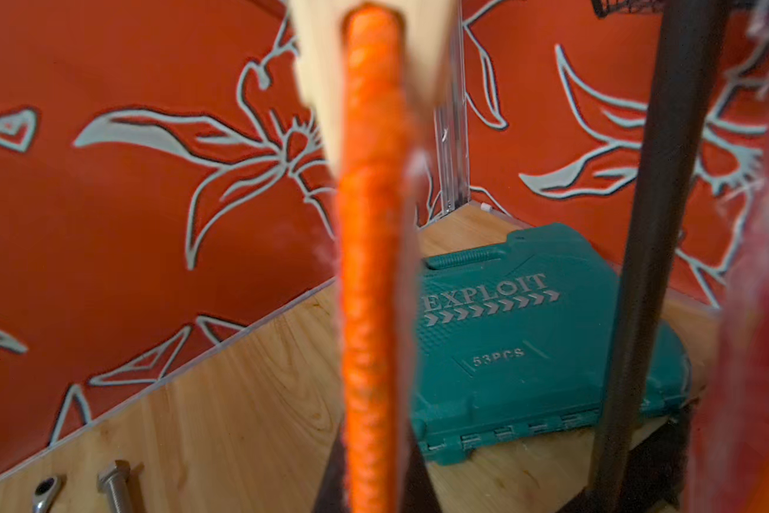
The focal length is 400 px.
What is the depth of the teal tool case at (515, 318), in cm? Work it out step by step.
Physical size ≈ 19.8 cm
Edges: (509, 440), (521, 230)
Size in pixels = sqrt((521 - 509)^2 + (440 - 230)^2) = 210 px
Distance from the camera = focal length * physical size / size in pixels = 400 * 19.8 / 210 = 37.7 cm
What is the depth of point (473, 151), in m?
0.604
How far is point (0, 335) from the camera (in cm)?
37.5
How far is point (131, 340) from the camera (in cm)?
44.3
